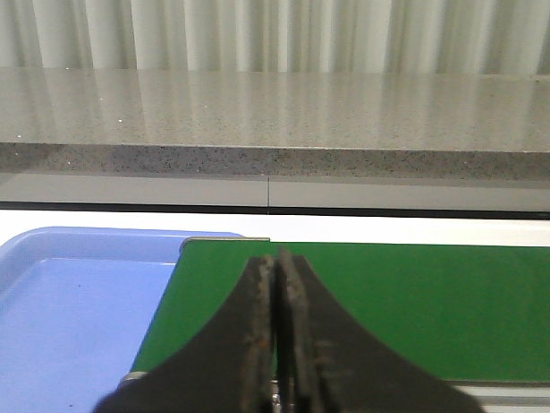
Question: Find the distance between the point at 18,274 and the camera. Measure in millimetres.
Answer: Approximately 446 millimetres

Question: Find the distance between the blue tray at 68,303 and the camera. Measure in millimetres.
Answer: Approximately 417 millimetres

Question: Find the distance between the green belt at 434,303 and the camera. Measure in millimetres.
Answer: Approximately 313 millimetres

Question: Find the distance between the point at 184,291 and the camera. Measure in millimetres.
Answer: Approximately 327 millimetres

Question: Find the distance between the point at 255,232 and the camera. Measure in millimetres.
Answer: Approximately 541 millimetres

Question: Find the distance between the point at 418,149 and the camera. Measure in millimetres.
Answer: Approximately 538 millimetres

